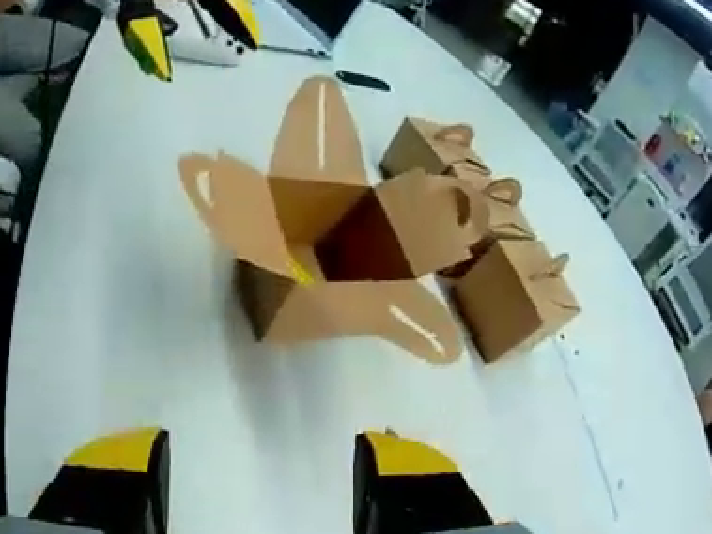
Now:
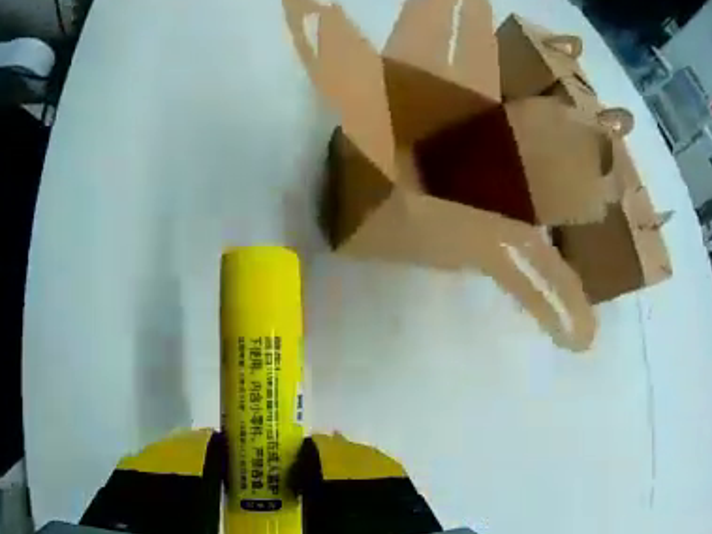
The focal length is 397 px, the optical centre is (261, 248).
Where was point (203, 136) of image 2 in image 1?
[146, 250]
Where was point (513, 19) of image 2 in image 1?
[408, 121]
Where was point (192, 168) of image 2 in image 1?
[138, 274]
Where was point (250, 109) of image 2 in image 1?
[183, 228]
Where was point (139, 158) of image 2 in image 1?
[97, 267]
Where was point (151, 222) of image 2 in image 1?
[107, 315]
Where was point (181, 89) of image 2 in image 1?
[128, 212]
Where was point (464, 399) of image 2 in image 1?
hidden
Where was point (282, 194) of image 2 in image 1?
[208, 293]
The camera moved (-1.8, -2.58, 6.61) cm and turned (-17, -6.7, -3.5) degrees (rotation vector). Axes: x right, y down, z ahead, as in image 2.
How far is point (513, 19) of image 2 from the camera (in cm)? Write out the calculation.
Match in image 1: (408, 121)
Lens distortion: too large to triangulate
Depth ~ 30.0 cm
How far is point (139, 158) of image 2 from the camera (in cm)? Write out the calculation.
Match in image 1: (97, 267)
Lens distortion: too large to triangulate
Depth ~ 23.5 cm
